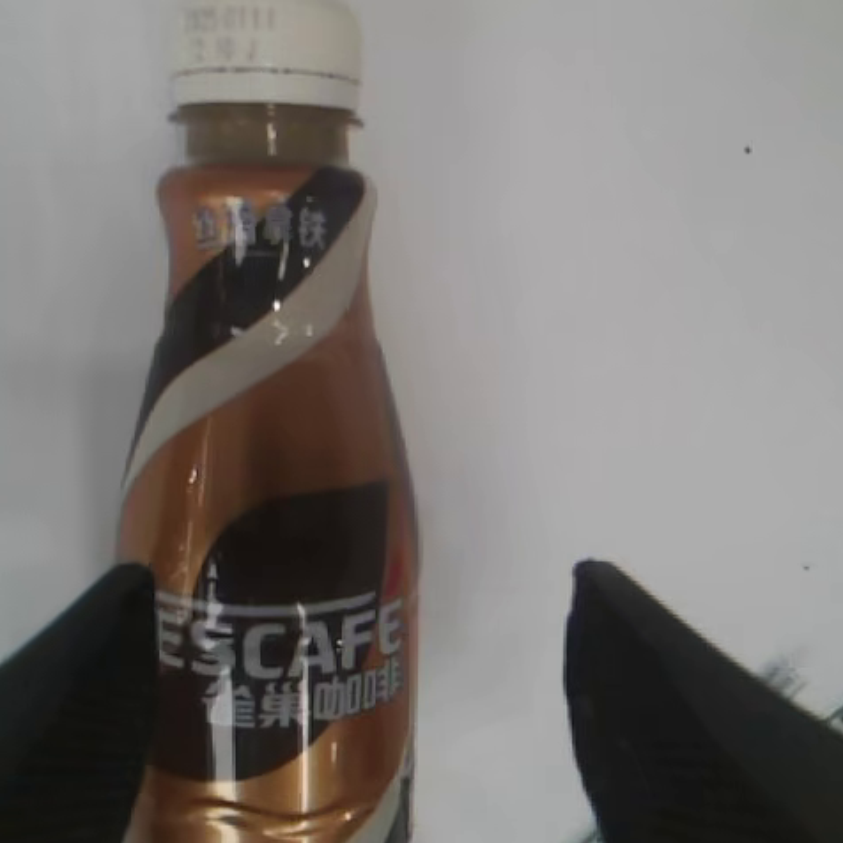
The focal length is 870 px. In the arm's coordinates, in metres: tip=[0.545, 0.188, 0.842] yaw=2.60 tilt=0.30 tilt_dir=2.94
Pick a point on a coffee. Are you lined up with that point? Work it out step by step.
Coffee: at (268, 532)
Where the gripper would land: (322, 555)
Gap right in the picture ≈ -0.008 m
Gap up in the picture ≈ 0.004 m
Picture right, in the arm's axes = (cos(yaw), sin(yaw)) = (cos(2.60), sin(2.60)) = (-0.857, 0.516)
Picture up, in the arm's axes = (-sin(yaw), cos(yaw)) = (-0.516, -0.857)
Move = gap right × picture right + gap up × picture up = -0.008 × (-0.857, 0.516) + 0.004 × (-0.516, -0.857) = (0.005, -0.008) m
Goal = tip + move = (0.545, 0.188) + (0.005, -0.008) = (0.550, 0.180) m
Distance to move = √(0.005² + (-0.008)²) = 0.009 m
Lined up (within 0.02 m)? 0.009 < 0.02, so yes
